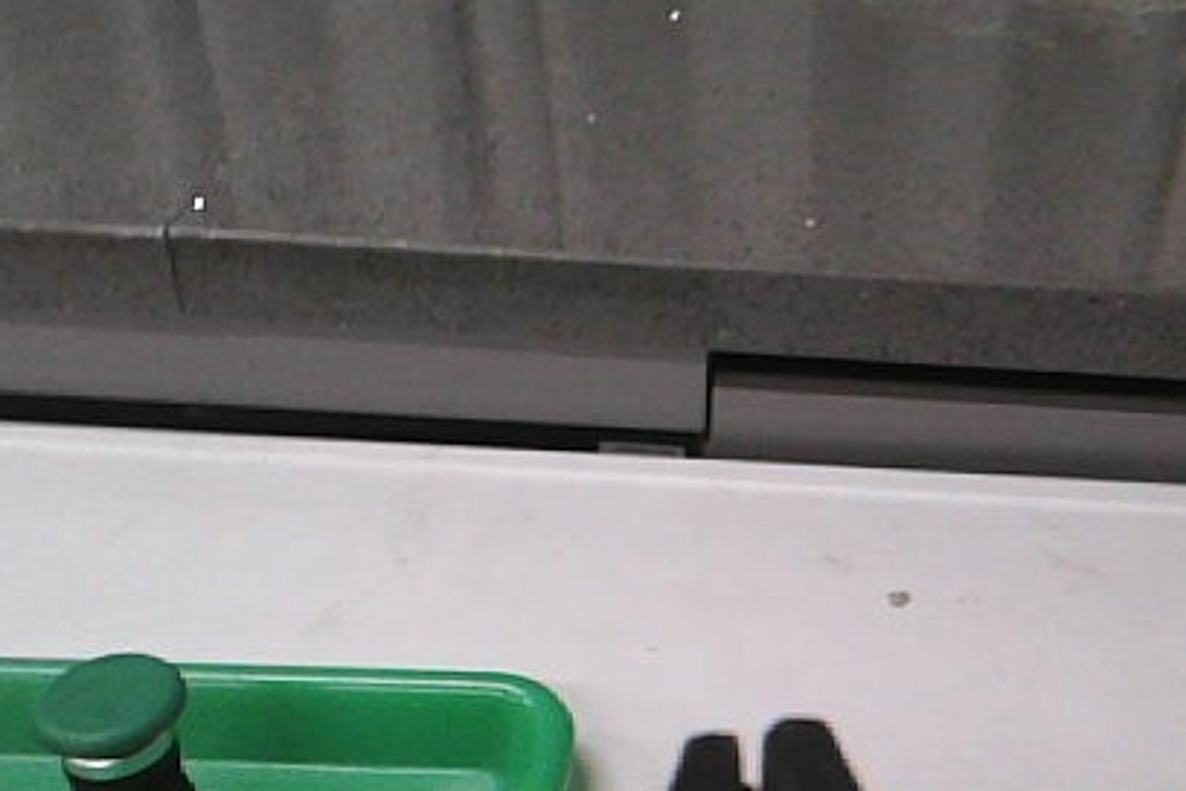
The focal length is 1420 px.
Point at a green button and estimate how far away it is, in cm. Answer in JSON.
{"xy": [106, 705], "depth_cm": 38.5}
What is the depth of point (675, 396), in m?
0.631
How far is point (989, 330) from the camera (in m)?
0.602
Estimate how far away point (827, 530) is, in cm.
60.1
